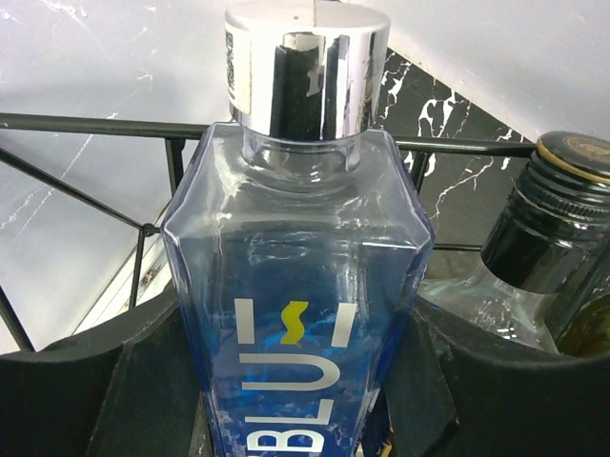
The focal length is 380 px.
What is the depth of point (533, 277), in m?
0.124
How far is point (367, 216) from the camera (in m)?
0.081
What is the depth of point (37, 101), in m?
0.158
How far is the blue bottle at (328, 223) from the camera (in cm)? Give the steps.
Actual size ~ 5.9 cm
Edges: (168, 257), (421, 204)
Size in the image = sqrt((421 - 168)**2 + (257 - 204)**2) = 258 px
Distance = focal length * actual size / size in the image = 380 * 5.9 / 258 = 8.7 cm
